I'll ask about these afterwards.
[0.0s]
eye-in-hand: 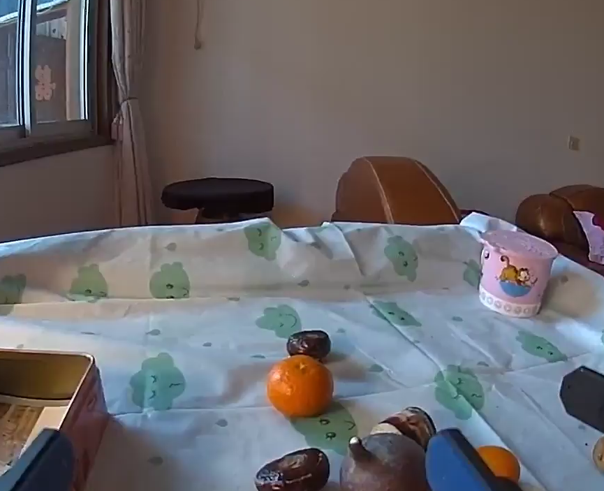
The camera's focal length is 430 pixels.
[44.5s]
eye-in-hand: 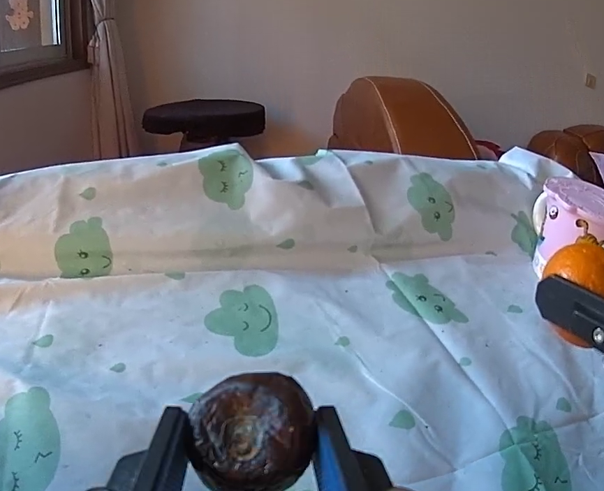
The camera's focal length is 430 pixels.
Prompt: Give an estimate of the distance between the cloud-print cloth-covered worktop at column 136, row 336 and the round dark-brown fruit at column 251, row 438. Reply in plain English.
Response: My estimate is 0.5 feet.

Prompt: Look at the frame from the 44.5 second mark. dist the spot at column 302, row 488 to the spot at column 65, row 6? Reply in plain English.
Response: Just about 7.6 feet.

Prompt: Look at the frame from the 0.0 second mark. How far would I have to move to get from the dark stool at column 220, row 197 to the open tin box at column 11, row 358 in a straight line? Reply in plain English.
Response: ~6.2 feet

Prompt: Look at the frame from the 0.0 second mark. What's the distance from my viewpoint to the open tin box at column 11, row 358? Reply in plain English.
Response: 0.8 feet or so.

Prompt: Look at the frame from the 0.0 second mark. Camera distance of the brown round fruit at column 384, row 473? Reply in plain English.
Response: I'd say 0.6 feet.

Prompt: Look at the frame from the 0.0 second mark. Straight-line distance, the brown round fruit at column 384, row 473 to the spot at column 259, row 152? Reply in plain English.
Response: About 8.2 feet.

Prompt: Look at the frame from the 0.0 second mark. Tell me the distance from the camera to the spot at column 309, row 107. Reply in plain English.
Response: 8.2 feet.

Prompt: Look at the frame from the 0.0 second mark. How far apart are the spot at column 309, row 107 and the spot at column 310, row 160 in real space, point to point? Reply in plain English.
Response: ~1.1 feet

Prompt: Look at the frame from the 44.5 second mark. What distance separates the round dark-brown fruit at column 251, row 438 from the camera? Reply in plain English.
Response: 0.3 feet, roughly.

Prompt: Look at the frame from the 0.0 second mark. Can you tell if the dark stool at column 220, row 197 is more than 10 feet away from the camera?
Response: No

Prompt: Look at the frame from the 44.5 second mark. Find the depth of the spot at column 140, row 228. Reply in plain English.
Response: Roughly 1.0 feet from the viewpoint.

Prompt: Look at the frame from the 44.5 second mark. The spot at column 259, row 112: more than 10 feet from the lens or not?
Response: No

